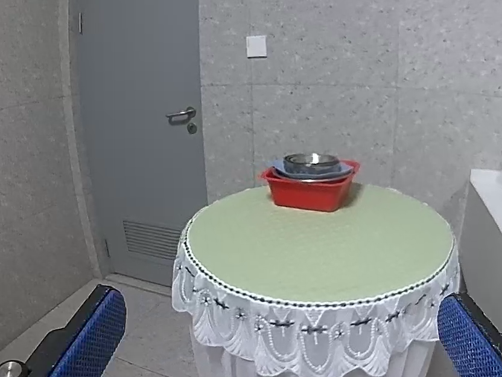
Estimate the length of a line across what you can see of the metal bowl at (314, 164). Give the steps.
Physical size ≈ 14.7 cm
Edge pixels: (283, 164), (338, 164)
Size in pixels = 338 − 283 = 55 px
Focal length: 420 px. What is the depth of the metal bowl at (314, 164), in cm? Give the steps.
Depth = focal length × physical size ÷ size in pixels = 420 × 14.7 ÷ 55 = 112.3 cm
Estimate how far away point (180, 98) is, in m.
1.765
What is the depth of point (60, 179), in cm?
195.2
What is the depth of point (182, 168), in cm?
187.9
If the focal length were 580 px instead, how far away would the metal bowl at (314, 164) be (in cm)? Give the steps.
Depth = focal length × physical size ÷ size in pixels = 580 × 14.7 ÷ 55 = 155.0 cm
